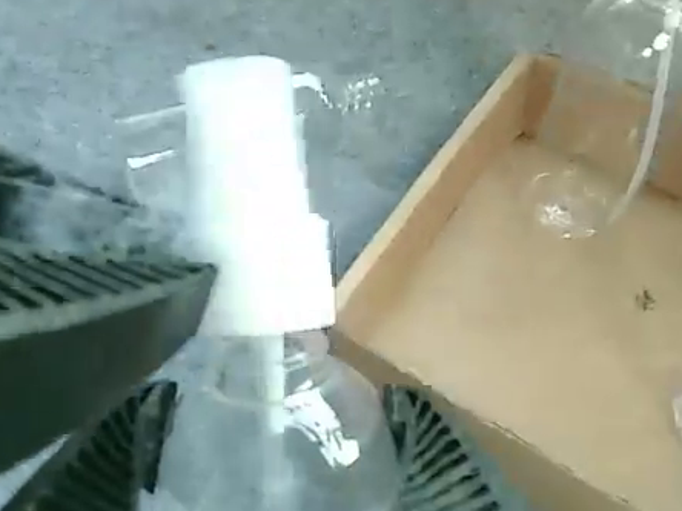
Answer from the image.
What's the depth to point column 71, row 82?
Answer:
33 cm
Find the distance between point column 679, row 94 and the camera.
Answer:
23 cm
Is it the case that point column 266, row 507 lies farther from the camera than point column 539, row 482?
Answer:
Nope
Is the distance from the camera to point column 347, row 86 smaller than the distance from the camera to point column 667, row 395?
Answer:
Nope
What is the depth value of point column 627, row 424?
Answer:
23 cm
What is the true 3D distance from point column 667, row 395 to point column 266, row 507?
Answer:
17 cm
